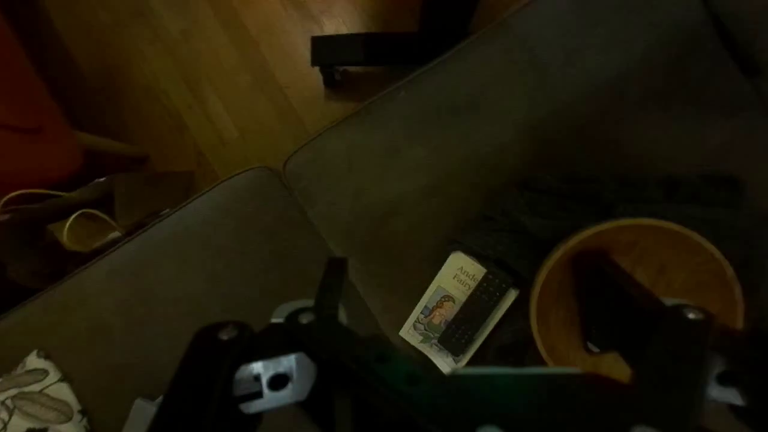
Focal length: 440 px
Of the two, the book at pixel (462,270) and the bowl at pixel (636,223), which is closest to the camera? I'd say the bowl.
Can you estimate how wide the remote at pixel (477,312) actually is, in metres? Maybe 0.049 metres.
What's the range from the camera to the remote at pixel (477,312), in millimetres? Estimated at 724 millimetres.
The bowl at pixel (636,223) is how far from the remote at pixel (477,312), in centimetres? Around 27.0 centimetres, point to point.
